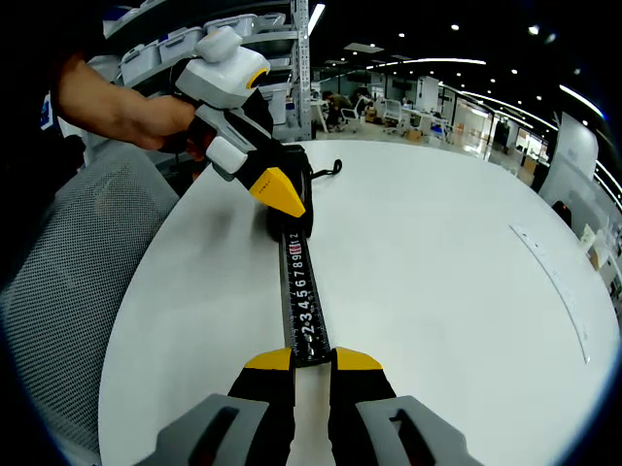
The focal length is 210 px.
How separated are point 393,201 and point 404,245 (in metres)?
0.09

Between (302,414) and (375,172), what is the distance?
37.0cm

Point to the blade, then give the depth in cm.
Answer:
[299, 295], 13.9 cm

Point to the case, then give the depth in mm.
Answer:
[305,216], 195 mm

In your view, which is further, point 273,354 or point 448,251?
point 448,251

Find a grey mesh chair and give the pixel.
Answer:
[68,291]

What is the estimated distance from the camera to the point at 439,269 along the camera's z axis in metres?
0.18

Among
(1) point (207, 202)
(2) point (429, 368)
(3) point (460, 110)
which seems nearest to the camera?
(2) point (429, 368)

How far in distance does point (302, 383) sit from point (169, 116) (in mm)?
235

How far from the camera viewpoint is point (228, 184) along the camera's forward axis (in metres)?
0.33

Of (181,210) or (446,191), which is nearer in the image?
(181,210)

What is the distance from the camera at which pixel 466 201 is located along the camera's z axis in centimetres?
28.5

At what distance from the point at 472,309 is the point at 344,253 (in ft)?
0.45

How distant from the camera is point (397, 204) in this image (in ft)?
0.87

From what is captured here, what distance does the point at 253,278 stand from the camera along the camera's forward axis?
0.579 ft

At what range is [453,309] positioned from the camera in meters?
0.14

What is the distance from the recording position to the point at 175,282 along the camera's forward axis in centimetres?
17.1

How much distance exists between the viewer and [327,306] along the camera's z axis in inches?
6.09

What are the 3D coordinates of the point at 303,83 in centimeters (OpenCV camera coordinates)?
(-4.5, -76.7, 72.6)

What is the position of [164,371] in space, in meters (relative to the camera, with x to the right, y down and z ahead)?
(-0.114, 0.094, 0.105)
